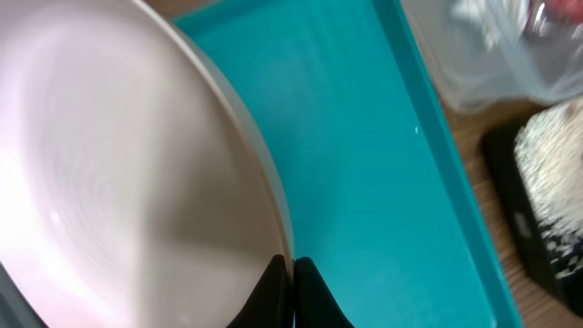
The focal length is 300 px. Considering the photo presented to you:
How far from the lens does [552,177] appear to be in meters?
0.28

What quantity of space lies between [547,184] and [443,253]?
119 millimetres

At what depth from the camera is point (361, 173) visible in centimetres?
26.8

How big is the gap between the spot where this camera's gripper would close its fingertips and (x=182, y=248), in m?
0.04

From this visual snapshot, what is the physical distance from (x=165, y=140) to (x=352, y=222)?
0.21m

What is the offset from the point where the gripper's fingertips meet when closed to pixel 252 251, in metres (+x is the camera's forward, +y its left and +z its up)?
(0.011, 0.013, 0.002)

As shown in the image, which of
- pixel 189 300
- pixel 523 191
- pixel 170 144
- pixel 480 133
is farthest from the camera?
pixel 480 133

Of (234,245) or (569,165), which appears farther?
(569,165)

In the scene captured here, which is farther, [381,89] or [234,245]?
[381,89]

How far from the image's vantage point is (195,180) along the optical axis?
104mm

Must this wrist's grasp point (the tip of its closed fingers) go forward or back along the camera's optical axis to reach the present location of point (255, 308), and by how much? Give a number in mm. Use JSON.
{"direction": "back", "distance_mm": 34}

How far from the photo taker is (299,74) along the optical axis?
257 millimetres

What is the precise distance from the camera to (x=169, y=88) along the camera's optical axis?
9.5 centimetres

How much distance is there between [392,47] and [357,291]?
224 millimetres

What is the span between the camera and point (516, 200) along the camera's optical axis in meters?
0.26

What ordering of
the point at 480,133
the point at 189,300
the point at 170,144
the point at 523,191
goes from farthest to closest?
the point at 480,133 → the point at 523,191 → the point at 189,300 → the point at 170,144

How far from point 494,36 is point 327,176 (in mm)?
185

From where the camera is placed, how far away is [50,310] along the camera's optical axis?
0.415ft

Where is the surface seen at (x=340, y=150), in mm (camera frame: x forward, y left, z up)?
(265, -43, 13)

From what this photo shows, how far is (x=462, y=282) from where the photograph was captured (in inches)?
11.18

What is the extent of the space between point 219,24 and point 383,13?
0.460ft

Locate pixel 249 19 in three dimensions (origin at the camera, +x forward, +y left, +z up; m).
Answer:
(0.250, 0.037, 0.123)

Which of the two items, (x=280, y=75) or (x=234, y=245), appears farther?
(x=280, y=75)

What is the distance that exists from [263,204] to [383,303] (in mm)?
234

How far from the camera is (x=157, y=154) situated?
0.337ft

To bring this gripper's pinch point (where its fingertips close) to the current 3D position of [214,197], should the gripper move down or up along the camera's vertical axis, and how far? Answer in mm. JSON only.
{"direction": "up", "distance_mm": 22}

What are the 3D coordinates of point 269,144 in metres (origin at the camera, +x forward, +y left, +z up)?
(0.260, 0.020, 0.018)
